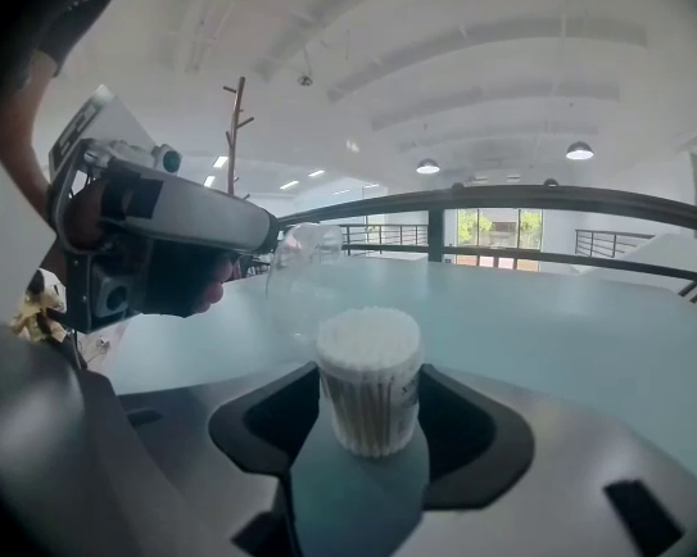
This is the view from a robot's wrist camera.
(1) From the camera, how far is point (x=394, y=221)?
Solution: The camera is separated from point (x=394, y=221) by 5.74 m.
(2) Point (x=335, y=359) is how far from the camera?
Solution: Point (x=335, y=359) is at a depth of 0.08 m.
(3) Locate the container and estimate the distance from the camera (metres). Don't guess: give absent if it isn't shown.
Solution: (x=370, y=384), 0.07 m
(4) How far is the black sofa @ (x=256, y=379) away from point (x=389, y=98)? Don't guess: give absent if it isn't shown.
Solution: absent
